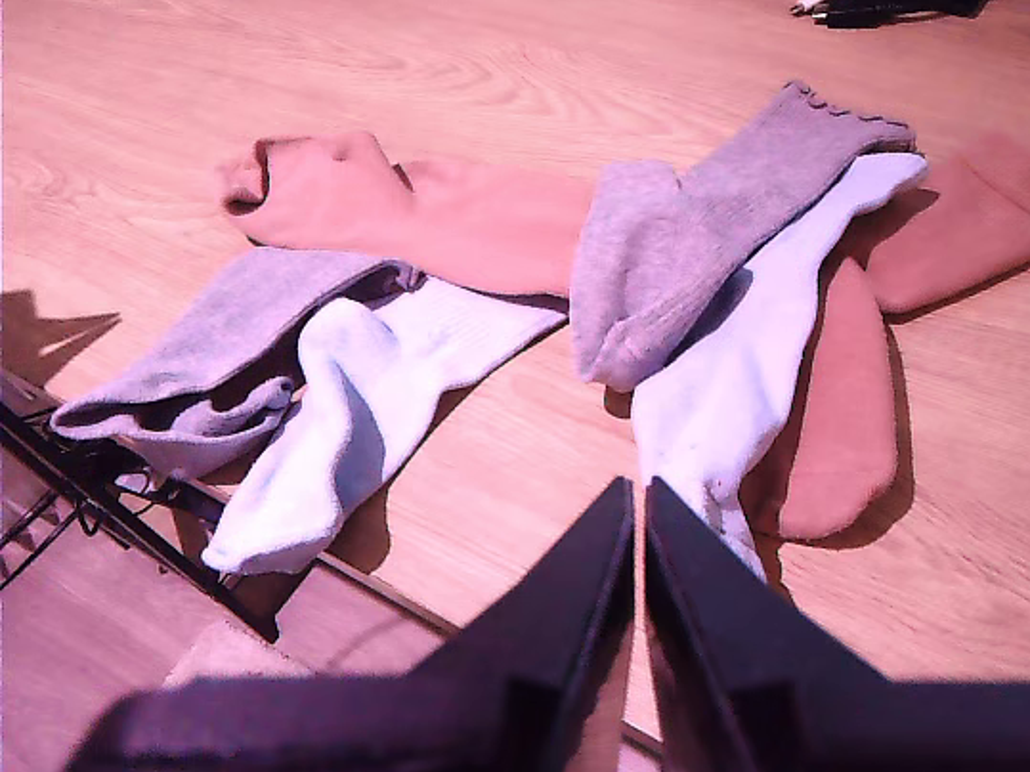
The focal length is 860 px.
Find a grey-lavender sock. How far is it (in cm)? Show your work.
Location: (201, 402)
Endpoints: (133, 448), (362, 255)
Apparent size = √((362 - 133)² + (448 - 255)²) = 299 px
Physical size ≈ 13.1 cm
Depth = focal length × physical size / apparent size = 860 × 13.1 / 299 = 37.7 cm
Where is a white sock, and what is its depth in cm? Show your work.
Location: (379, 365)
Endpoints: (216, 530), (467, 291)
Apparent size = √((467 - 216)² + (530 - 291)²) = 347 px
Physical size ≈ 15.0 cm
Depth = focal length × physical size / apparent size = 860 × 15.0 / 347 = 37.2 cm
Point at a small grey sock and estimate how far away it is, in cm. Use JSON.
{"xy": [664, 239], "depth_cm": 38.0}
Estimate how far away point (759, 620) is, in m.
0.088
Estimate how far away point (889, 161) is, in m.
0.388
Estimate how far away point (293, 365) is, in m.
0.388
